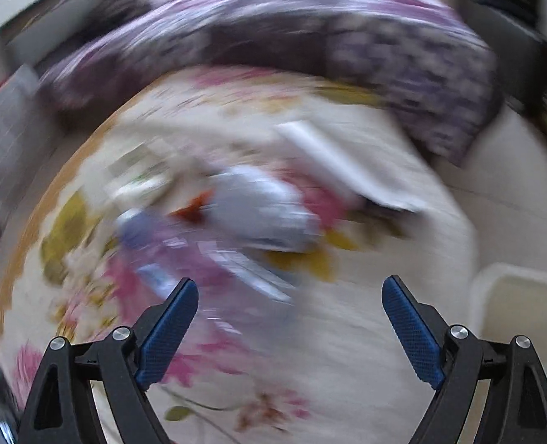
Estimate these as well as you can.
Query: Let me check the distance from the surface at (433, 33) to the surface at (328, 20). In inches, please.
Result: 7.1 inches
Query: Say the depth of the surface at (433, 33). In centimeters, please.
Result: 26.4 centimeters
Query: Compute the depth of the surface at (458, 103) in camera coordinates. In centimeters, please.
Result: 28.6 centimeters
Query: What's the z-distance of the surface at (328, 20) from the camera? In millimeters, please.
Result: 319 millimeters
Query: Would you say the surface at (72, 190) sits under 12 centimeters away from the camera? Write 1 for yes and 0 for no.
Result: 0
